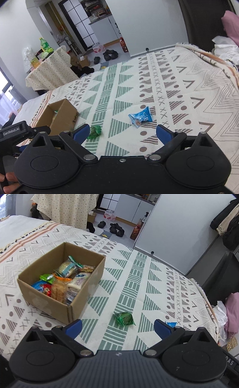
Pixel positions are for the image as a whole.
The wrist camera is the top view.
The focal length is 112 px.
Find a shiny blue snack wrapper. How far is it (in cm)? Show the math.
Location: (141, 118)
Edges: (131, 122), (150, 113)
Apparent size = √((150 − 131)² + (122 − 113)²) = 21 px
True size ≈ 5.8 cm
Depth = focal length × true size ÷ apparent size = 112 × 5.8 ÷ 21 = 30.9 cm
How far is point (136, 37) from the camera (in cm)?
133.4
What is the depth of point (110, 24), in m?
2.174
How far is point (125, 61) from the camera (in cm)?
59.6
